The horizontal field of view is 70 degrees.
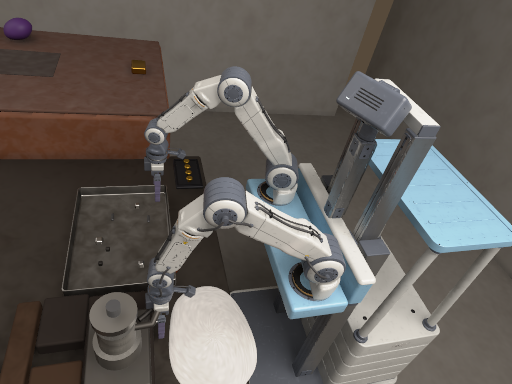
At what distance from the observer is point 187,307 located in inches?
46.17

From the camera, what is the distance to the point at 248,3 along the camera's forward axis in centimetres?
296.0

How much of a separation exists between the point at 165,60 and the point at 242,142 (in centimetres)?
94.3

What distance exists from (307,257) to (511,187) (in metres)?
2.321

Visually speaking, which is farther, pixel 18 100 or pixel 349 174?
pixel 18 100

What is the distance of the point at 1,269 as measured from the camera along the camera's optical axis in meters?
1.174

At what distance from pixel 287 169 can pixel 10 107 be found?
1118 mm

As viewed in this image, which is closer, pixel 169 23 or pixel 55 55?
pixel 55 55

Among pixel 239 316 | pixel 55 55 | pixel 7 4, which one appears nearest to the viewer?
pixel 239 316

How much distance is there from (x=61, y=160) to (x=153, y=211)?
51.0 cm

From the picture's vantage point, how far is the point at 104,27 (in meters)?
2.828

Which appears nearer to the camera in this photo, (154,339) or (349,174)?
(349,174)

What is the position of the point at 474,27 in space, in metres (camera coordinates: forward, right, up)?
(2.780, 1.650, 1.242)

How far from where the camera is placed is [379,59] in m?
3.887

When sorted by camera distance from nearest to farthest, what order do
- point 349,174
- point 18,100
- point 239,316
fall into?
1. point 349,174
2. point 239,316
3. point 18,100

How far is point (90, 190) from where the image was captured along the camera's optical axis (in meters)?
1.461

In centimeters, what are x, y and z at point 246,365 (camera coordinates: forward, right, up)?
(107.0, -2.8, -50.4)

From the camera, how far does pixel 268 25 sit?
311.6 centimetres

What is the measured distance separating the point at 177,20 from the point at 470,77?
2321 millimetres

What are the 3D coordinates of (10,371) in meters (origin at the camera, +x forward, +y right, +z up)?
(0.919, -0.613, -0.448)

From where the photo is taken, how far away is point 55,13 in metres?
2.689

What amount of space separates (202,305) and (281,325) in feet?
2.212

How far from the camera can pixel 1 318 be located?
41.74 inches
